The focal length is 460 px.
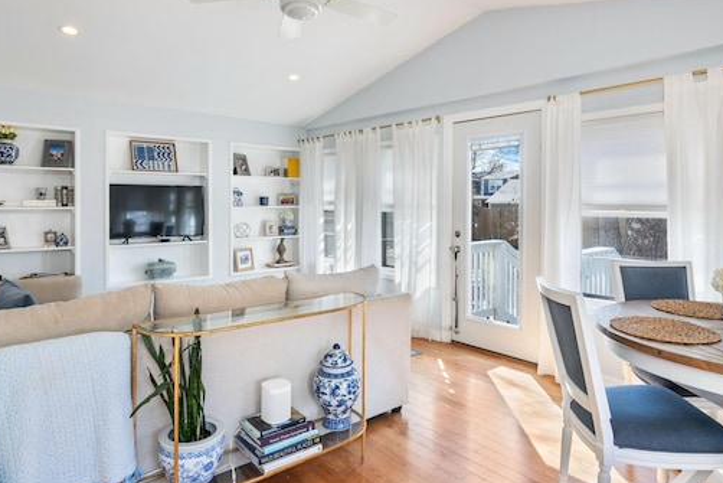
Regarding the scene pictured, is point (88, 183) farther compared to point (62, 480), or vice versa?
point (88, 183)

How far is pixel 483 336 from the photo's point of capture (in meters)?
4.20

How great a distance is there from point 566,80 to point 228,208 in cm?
390

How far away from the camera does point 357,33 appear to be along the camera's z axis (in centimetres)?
407

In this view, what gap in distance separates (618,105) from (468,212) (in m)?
1.51

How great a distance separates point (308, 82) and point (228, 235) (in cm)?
204

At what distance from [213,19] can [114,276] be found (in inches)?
116

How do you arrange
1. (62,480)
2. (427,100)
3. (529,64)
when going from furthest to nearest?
(427,100), (529,64), (62,480)

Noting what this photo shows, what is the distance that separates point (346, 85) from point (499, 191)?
214 centimetres

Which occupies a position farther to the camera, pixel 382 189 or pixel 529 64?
pixel 382 189

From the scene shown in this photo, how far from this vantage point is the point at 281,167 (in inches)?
247

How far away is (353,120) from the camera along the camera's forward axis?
17.8 ft

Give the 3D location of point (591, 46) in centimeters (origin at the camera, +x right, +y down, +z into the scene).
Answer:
(169, -143, 334)

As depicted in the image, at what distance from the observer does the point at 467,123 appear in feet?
14.0

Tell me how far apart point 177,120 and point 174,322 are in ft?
13.0

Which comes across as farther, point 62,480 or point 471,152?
point 471,152

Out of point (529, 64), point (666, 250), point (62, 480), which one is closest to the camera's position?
point (62, 480)

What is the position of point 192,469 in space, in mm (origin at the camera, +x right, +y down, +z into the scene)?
(-657, 886, 1771)

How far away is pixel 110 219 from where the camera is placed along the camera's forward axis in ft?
15.7

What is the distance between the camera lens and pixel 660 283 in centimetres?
250

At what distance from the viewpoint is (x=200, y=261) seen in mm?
5550

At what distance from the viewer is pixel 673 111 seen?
2939 millimetres

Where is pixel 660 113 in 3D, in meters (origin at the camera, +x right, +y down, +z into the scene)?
(2.06, -0.88, 3.11)
